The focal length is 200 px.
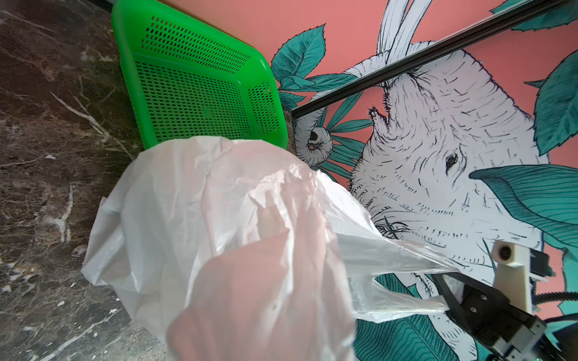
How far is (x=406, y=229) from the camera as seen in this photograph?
2.107 feet

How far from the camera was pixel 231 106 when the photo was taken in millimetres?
557

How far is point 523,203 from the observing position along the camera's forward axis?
0.500 metres

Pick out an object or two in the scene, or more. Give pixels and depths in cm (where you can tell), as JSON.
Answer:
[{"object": "green perforated basket", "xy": [200, 94], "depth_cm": 48.0}, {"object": "bag", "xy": [219, 234]}]

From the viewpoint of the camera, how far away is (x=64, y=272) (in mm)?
259

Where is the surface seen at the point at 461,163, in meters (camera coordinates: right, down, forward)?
(0.508, -0.031, 0.578)

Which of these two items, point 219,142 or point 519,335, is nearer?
point 219,142

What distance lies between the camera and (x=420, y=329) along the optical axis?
0.609 m

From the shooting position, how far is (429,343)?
0.593m

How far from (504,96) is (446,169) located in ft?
0.724

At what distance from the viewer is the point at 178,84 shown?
1.441 feet

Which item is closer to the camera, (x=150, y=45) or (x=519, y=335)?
(x=519, y=335)

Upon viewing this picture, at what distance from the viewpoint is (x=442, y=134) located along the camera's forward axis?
61.0 cm

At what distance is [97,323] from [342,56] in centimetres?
77.2

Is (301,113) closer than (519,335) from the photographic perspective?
No

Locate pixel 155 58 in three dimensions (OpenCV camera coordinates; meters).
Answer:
(-0.258, -0.220, 0.408)

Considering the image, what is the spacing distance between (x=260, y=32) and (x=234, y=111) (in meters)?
0.194

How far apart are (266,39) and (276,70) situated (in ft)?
0.399
